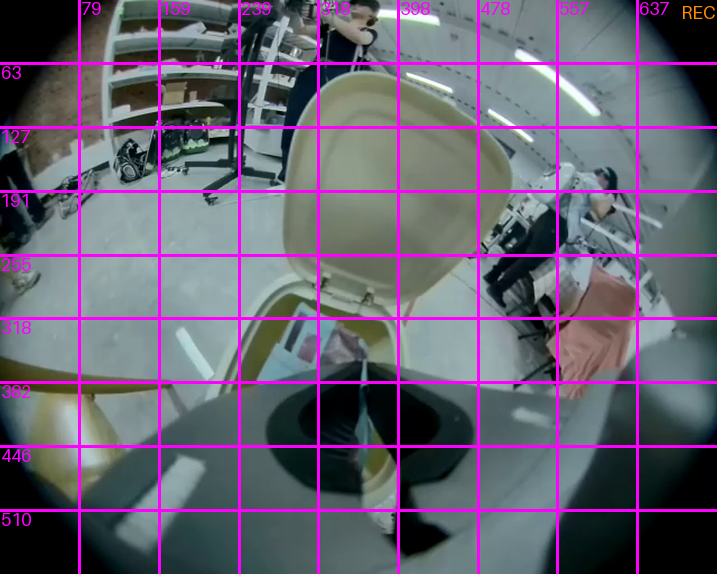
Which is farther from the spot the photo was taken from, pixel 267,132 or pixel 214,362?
Pixel 267,132
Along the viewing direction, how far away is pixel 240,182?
1.052 meters
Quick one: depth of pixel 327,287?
0.242 meters
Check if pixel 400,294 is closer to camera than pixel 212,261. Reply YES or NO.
YES
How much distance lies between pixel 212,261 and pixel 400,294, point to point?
0.792 meters
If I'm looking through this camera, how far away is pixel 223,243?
0.672 meters
